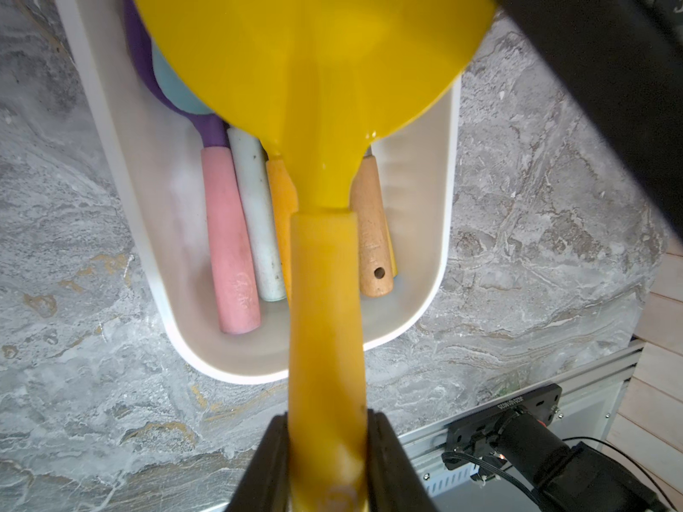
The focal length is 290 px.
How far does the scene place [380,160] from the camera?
0.665ft

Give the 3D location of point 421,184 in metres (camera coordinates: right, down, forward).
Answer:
(0.048, -0.040, 0.179)

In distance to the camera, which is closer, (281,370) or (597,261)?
(281,370)

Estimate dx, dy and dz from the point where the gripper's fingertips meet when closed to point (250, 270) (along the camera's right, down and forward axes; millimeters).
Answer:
(-50, -44, 75)

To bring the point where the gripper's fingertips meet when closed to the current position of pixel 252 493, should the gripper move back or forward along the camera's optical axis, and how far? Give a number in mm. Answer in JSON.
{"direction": "back", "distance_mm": 34}

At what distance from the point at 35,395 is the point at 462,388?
384 mm

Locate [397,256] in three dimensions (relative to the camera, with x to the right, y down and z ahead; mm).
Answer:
(38, 1, 201)

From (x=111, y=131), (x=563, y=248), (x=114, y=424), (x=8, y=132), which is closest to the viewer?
(x=111, y=131)

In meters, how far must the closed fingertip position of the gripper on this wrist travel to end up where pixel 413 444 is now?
0.305

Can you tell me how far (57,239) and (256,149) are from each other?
0.397 feet

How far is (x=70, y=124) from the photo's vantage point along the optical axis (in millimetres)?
142

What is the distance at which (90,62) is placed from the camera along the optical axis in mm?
93

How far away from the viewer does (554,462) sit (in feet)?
1.105

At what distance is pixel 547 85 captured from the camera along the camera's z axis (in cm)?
26.0

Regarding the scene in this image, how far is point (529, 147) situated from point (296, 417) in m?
0.303

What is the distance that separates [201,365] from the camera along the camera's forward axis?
0.458 ft

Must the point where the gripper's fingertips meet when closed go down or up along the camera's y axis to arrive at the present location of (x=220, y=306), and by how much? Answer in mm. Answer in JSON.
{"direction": "up", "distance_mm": 25}

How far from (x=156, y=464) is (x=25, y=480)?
7.8cm

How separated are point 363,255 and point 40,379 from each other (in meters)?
0.214

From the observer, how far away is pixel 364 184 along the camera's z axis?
0.165 meters

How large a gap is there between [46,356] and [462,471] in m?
0.473

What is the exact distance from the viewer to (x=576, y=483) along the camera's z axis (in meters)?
0.309

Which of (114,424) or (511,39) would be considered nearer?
(114,424)

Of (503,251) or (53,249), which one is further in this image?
(503,251)

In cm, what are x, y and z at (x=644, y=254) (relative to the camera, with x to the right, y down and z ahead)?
(41.6, -0.2, 41.7)

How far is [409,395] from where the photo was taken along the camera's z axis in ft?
1.021

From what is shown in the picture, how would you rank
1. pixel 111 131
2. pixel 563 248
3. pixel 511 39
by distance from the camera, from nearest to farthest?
pixel 111 131, pixel 511 39, pixel 563 248
